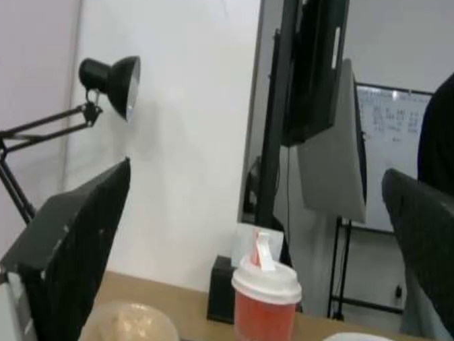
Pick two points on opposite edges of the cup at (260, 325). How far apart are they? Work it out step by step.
Real span ≈ 7.1 cm
Opposite edges: (234, 325), (292, 325)
Span in the image = 292 − 234 = 58 px
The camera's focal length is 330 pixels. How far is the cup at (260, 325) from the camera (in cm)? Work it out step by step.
Distance = focal length × real span ÷ span in the image = 330 × 7.1 ÷ 58 = 40.4 cm
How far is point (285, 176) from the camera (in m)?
3.081
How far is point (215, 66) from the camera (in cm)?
94.5
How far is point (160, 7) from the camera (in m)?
0.957
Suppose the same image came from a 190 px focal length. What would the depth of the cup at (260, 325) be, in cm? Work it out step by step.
Distance = focal length × real span ÷ span in the image = 190 × 7.1 ÷ 58 = 23.3 cm
